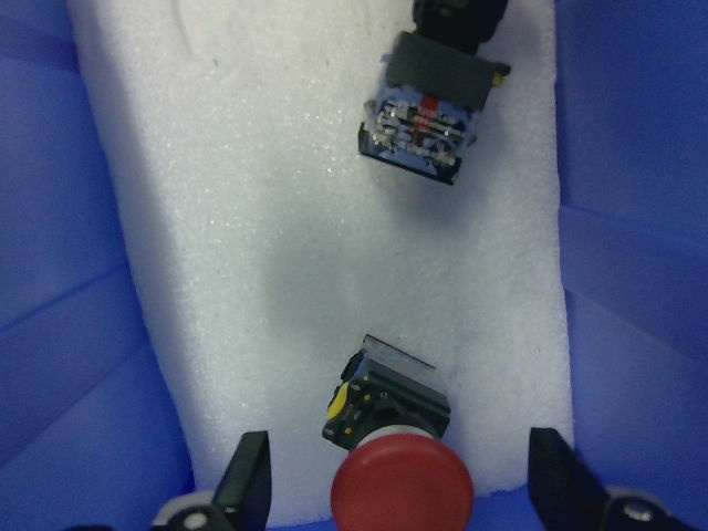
**How far does the spot at pixel (86, 211) lie from the point of view of this shot?
(A) 48.4 centimetres
(B) 29.3 centimetres
(C) 79.9 centimetres
(D) 17.7 centimetres**
(D)

**what is distance of the spot at pixel (73, 384) to the camera
(A) 15.7 centimetres
(B) 7.6 centimetres
(C) 3.7 centimetres**
(A)

**What depth does the camera see the spot at pixel (190, 235) at?
(A) 19.5 centimetres
(B) 34.1 centimetres**
(A)

**So how far is the spot at pixel (633, 337) from the spot at pixel (238, 448)?
(A) 7.5 centimetres
(B) 12.2 centimetres
(C) 19.9 centimetres
(D) 4.6 centimetres**
(B)

**Say whether the spot at pixel (3, 141) is located less than 9 centimetres from the camera that shot this.
(A) No
(B) Yes**
(A)

**In this picture, how far from the camera is the spot at pixel (658, 42)?
(A) 85.1 centimetres
(B) 24.0 centimetres
(C) 12.8 centimetres
(D) 45.2 centimetres**
(C)

**At what distance from the camera does the spot at pixel (633, 337) appear?
(A) 30.2 centimetres
(B) 4.4 centimetres
(C) 15.9 centimetres
(D) 8.4 centimetres**
(C)

**What's the distance from my viewpoint to the spot at pixel (238, 448)?
(A) 51.6 centimetres
(B) 13.9 centimetres
(C) 99.6 centimetres
(D) 26.8 centimetres**
(B)

